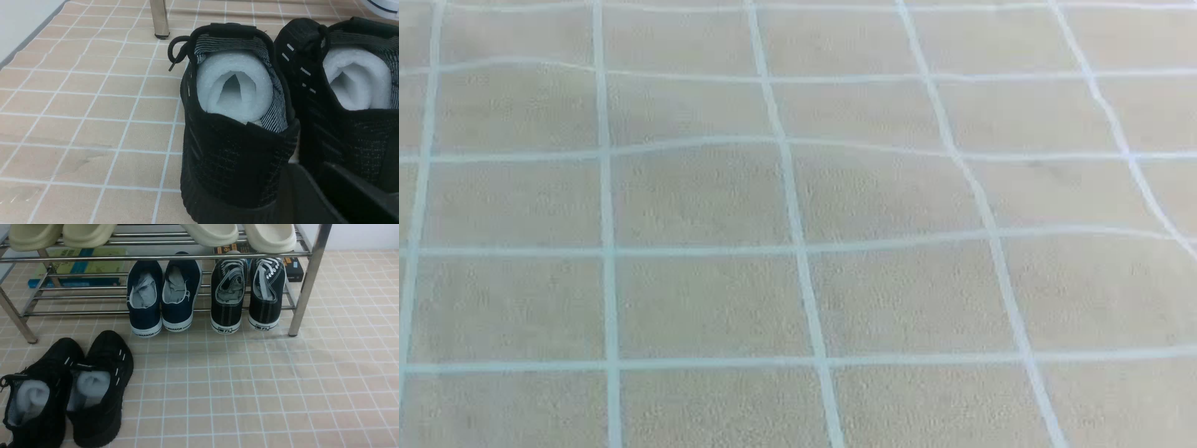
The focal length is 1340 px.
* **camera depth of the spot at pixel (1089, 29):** 16.8 inches
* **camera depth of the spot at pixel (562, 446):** 10.7 inches
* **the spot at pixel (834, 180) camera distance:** 13.9 inches
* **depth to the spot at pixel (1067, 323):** 12.5 inches
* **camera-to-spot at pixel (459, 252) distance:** 12.5 inches
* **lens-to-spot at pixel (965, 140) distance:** 14.7 inches
